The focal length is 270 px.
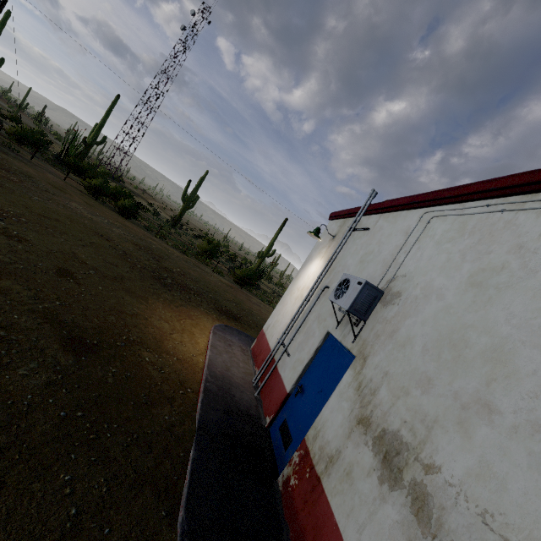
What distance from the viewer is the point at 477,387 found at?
2342mm

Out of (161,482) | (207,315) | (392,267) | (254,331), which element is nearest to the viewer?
(161,482)

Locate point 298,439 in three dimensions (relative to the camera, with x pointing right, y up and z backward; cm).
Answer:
(44, -262, -419)

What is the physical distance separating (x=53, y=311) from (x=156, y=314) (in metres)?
2.55

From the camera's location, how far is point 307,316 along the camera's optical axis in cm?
598

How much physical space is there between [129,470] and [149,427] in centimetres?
71

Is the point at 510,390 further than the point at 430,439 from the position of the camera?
No

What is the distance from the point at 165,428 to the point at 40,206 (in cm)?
1021

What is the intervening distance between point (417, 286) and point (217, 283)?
13558mm

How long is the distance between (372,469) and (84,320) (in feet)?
16.6

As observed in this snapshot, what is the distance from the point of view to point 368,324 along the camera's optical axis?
4094 mm

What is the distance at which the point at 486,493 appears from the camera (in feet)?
6.32

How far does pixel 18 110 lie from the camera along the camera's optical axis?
220 ft

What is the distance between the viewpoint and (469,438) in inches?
86.3

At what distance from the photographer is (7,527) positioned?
2.02m

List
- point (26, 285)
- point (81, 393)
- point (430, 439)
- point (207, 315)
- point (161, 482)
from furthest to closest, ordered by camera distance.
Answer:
point (207, 315), point (26, 285), point (81, 393), point (161, 482), point (430, 439)

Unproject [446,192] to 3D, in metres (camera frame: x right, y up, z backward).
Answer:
(2.62, 1.16, -4.02)

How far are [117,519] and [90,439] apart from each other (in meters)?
0.90

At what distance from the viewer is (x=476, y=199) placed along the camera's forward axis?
11.4ft

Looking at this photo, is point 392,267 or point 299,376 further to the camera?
point 299,376

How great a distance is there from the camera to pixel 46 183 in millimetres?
14977

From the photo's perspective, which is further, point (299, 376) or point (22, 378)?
point (299, 376)

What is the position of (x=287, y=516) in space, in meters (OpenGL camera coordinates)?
(0.22, -3.14, -3.44)
